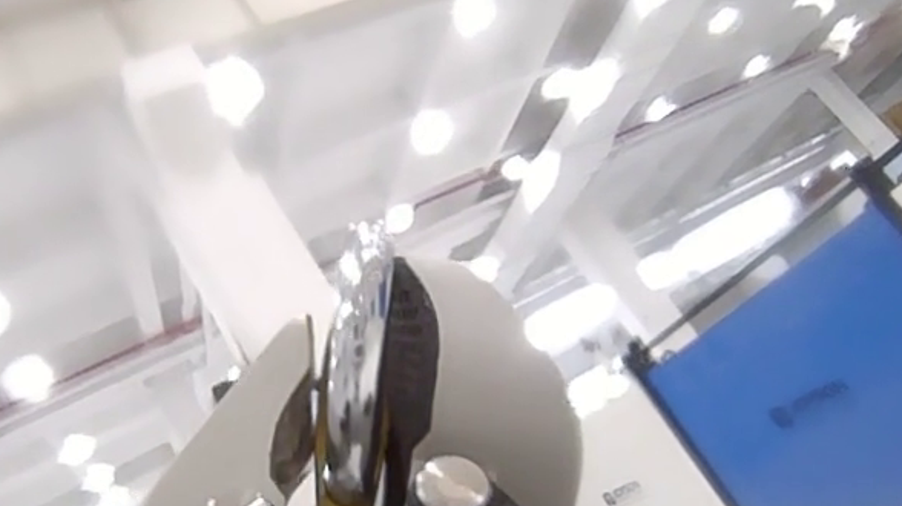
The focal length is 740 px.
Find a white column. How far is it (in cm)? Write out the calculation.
Position in the image: (252, 267)
Edges: (165, 233), (260, 179)
Apparent size = sqrt((260 - 165)^2 + (233 - 179)^2) = 109 px
Real size ≈ 48.1 cm
Depth = focal length * real size / apparent size = 740 * 48.1 / 109 = 326.6 cm
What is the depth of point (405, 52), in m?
4.75
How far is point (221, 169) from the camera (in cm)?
328.1
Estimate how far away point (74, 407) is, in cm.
624.3
